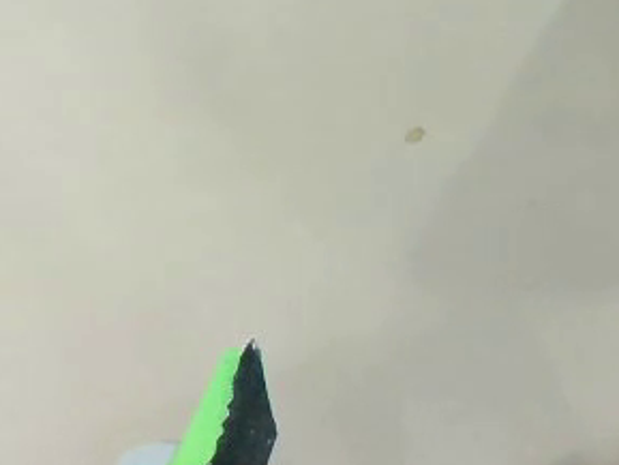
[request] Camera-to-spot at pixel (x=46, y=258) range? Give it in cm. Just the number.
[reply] 49.4
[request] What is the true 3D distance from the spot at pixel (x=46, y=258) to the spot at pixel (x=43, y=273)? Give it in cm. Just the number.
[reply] 1.0
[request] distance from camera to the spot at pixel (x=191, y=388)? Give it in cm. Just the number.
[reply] 48.0
